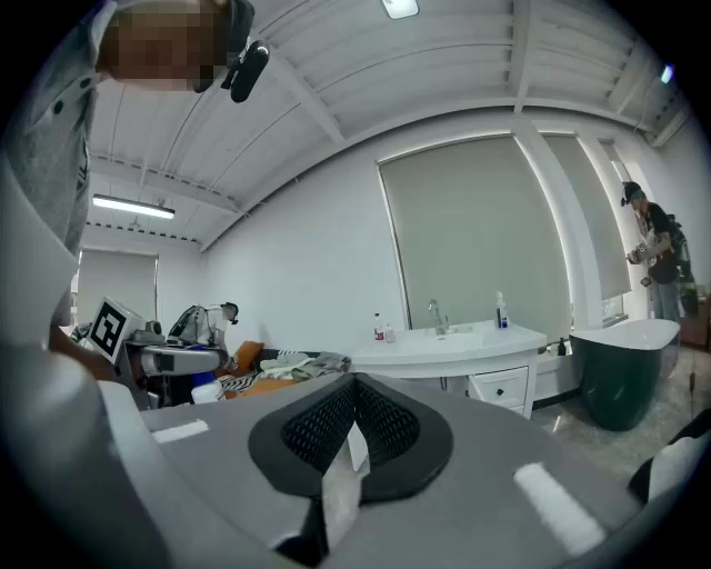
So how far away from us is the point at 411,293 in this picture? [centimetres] I'd say 143.8 cm.
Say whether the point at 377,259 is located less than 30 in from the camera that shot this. no
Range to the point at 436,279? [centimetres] Maybe 135.1 cm.
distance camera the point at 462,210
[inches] It's about 49.4 in away.
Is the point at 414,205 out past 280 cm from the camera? no
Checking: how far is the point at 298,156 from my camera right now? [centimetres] Estimated at 165.2 cm.
